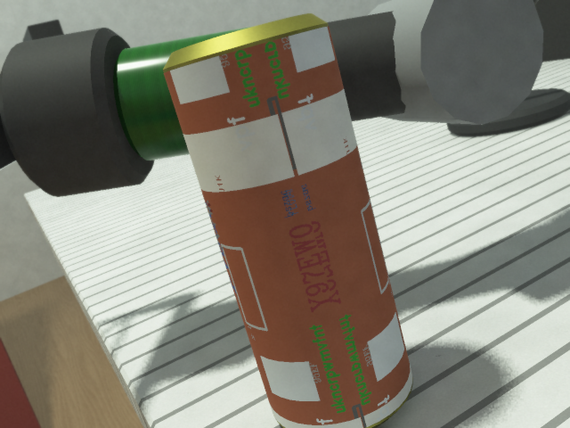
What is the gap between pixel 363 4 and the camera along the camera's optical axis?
4127 millimetres

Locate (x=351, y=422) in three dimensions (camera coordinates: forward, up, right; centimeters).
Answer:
(18.6, -6.7, 2.1)

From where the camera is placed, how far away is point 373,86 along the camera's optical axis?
23.5cm

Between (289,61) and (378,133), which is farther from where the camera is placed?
(378,133)

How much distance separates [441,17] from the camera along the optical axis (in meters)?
0.21

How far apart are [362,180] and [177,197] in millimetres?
511

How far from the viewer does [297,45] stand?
0.16 metres

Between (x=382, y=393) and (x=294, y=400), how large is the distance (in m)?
0.03

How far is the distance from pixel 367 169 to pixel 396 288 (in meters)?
0.27

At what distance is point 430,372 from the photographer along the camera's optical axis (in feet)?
0.70

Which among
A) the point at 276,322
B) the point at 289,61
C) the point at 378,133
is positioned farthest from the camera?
the point at 378,133

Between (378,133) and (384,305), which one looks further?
(378,133)

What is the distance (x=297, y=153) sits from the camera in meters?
0.16

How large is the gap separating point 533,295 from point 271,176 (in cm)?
14.6

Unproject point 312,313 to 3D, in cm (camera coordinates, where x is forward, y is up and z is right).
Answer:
(17.5, -3.0, 0.8)

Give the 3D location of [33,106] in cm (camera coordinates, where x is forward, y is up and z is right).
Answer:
(22.9, 4.3, -10.0)

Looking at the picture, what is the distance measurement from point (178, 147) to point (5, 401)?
1490 mm

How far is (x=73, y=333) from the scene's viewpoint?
7.804 ft

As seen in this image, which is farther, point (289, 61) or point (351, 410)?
point (351, 410)

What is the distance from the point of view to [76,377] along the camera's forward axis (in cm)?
198.4

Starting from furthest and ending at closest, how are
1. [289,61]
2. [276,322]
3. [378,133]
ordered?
1. [378,133]
2. [276,322]
3. [289,61]

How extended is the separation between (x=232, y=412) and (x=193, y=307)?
12.0 centimetres

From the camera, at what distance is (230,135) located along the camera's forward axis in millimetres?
162
